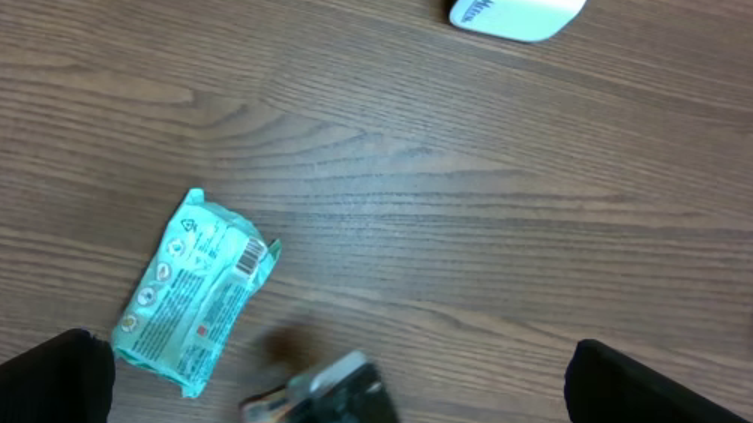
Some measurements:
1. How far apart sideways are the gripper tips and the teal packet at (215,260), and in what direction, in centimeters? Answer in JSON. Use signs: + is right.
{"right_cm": -8.1}
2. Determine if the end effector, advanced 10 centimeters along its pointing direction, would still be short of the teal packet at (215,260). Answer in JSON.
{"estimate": true}
